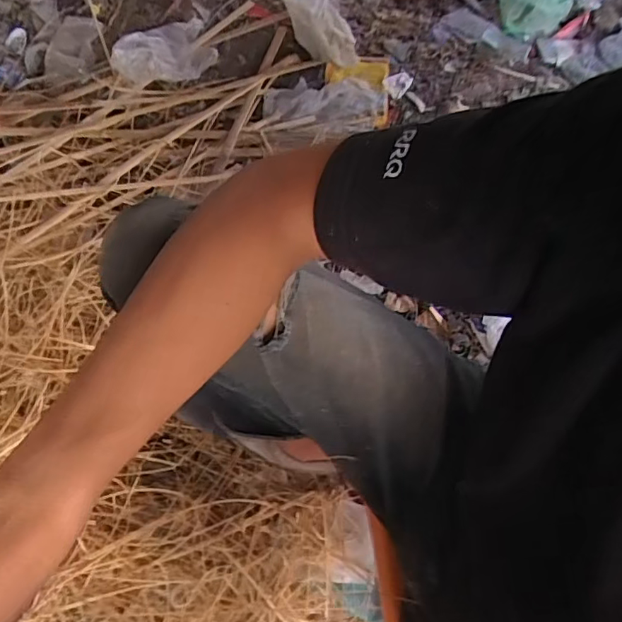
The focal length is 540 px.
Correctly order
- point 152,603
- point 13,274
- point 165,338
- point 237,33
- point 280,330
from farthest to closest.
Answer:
point 237,33 → point 13,274 → point 152,603 → point 280,330 → point 165,338

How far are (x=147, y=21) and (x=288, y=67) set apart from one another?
33.7 centimetres

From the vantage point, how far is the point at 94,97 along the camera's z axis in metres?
1.036

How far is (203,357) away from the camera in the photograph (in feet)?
1.126

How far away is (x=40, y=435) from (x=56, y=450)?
0.047 ft

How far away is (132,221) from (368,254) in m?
0.184

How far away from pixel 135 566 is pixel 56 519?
0.505 m

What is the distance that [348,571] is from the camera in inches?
29.98

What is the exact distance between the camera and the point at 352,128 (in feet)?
3.451

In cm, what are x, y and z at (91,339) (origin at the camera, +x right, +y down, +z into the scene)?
(-35.1, 4.6, 86.1)

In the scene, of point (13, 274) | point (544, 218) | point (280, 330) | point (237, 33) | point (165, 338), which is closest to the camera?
point (544, 218)

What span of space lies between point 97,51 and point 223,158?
36.3 centimetres

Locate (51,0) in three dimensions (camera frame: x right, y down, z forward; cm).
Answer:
(-57.1, -68.2, 118.0)

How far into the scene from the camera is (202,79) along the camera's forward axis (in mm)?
1066

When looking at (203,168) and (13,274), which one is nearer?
(13,274)

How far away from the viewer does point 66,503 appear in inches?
11.46

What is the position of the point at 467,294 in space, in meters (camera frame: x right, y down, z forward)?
(0.095, -0.010, 0.330)

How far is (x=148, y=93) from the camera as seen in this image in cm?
103.9

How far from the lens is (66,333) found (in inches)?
33.36

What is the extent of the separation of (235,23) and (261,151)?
32.0cm

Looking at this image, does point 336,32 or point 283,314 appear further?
point 336,32

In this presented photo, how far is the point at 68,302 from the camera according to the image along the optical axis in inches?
33.81

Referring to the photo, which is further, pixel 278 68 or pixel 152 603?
pixel 278 68
